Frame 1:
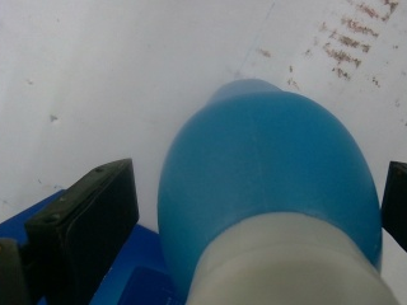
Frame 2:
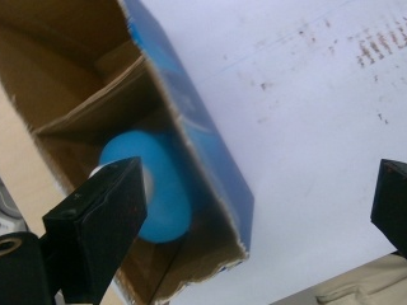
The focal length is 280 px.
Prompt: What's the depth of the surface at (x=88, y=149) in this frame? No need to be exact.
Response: Its depth is about 10 inches.

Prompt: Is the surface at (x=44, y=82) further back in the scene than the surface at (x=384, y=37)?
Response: no

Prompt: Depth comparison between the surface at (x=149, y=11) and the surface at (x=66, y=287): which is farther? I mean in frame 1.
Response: The surface at (x=149, y=11) sits farther back.

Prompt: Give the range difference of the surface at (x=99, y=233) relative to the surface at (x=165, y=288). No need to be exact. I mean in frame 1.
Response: Close to -5 inches.

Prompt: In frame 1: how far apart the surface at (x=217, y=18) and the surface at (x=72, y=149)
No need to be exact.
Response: I'd say 6 inches.

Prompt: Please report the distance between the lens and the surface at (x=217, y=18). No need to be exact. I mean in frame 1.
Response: Somewhere near 8 inches.

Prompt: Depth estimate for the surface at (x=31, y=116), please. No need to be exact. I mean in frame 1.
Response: Around 9 inches.

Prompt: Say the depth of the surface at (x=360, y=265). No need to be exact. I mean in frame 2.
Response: About 13 inches from the camera.

